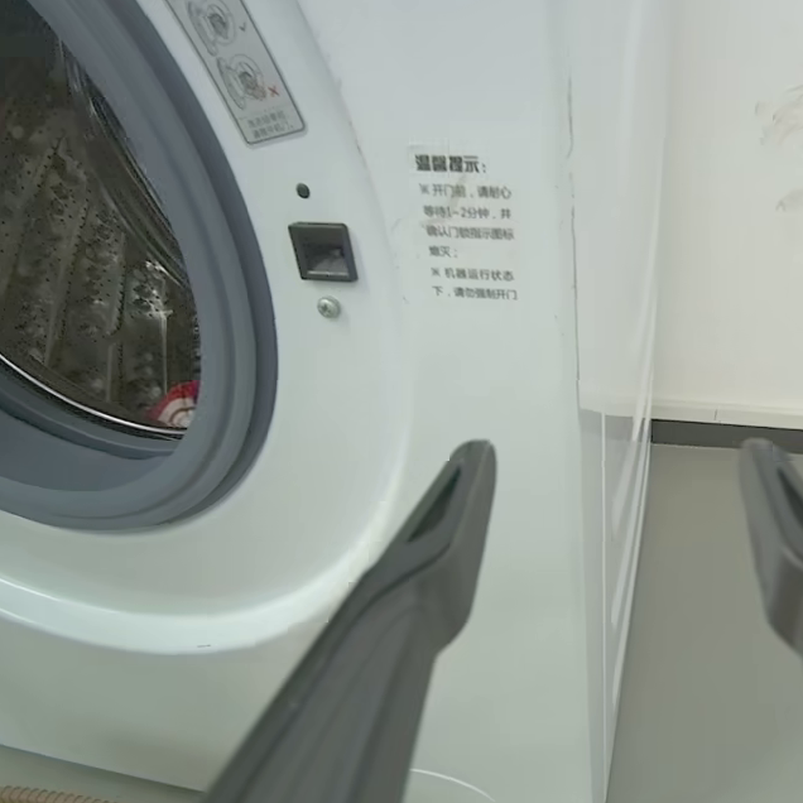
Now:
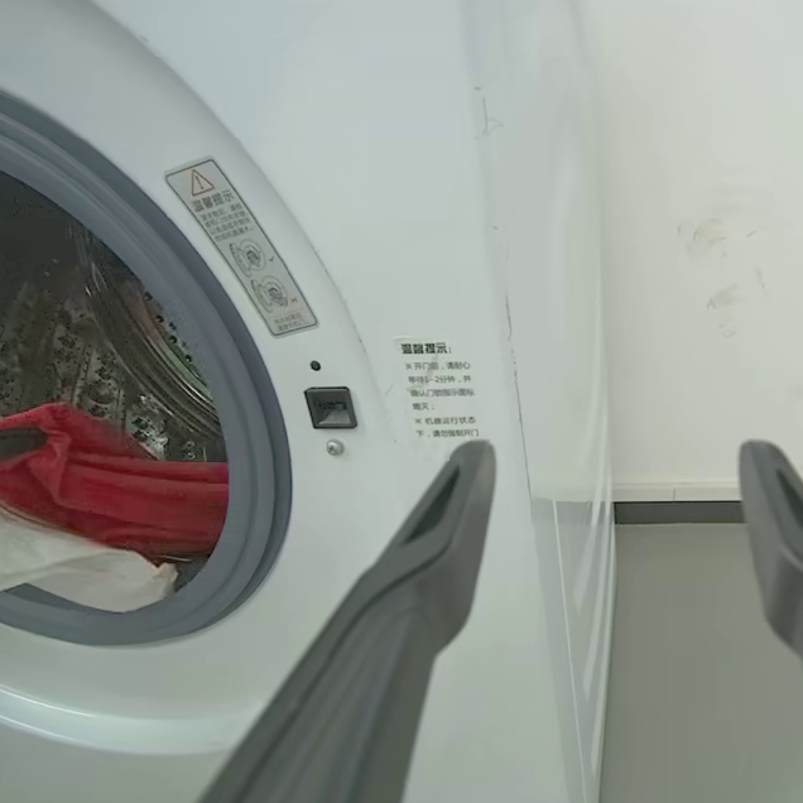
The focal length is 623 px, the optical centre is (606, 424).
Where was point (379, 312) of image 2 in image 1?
[388, 108]
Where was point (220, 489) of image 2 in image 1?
[193, 360]
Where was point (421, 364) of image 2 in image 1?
[442, 187]
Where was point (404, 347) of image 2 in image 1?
[420, 161]
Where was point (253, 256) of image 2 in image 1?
[218, 23]
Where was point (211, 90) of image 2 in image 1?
out of view
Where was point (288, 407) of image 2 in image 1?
[269, 249]
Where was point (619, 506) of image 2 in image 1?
[657, 425]
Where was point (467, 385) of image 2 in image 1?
[505, 224]
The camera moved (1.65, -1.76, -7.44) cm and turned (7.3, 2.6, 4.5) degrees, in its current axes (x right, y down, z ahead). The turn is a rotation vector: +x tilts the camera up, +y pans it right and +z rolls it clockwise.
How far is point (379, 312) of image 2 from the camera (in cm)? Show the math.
In image 1: (388, 108)
Lens distortion: small
Without the rotation = (388, 108) rotated by (-7.3, -2.6, -4.5) degrees = (348, 216)
Shift in y = 216 − 312 = -96 px
Pixels from centre = 216 − 424 = -208 px
Depth = (focal length × move down − pixels from centre × move ahead) / shift = (623 × (-1.76) − (-208) × (-7.44)) / (-96) = (-1096.48 − 1547.52) / (-96) = -2644 / (-96) = 27.5 cm
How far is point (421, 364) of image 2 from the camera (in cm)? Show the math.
In image 1: (442, 187)
Lens distortion: small
Without the rotation = (442, 187) rotated by (-7.3, -2.6, -4.5) degrees = (404, 286)
Shift in y = 286 − 364 = -78 px
Pixels from centre = 286 − 424 = -138 px
Depth = (focal length × move down − pixels from centre × move ahead) / shift = (623 × (-1.76) − (-138) × (-7.44)) / (-78) = (-1096.48 − 1026.72) / (-78) = -2123.2 / (-78) = 27.2 cm
